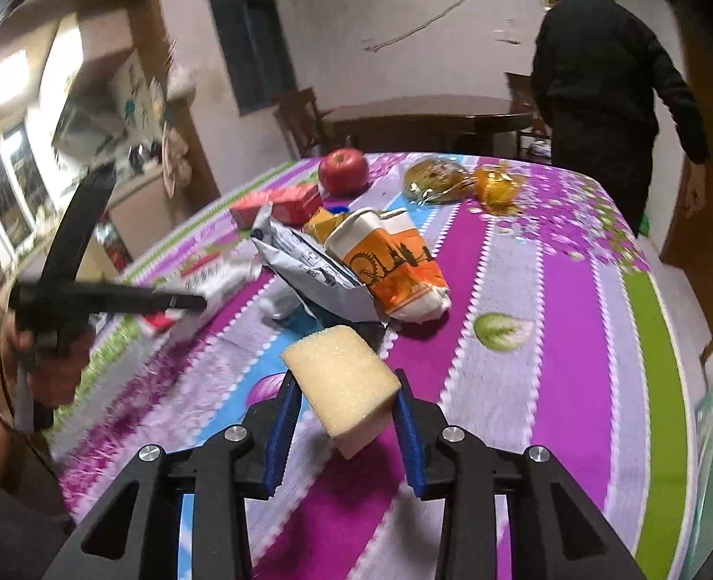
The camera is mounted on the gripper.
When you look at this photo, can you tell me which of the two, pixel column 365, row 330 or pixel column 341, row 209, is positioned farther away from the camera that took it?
pixel column 341, row 209

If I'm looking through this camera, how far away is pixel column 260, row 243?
approximately 221 mm

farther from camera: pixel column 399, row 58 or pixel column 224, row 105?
pixel column 399, row 58

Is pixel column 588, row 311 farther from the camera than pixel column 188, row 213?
no

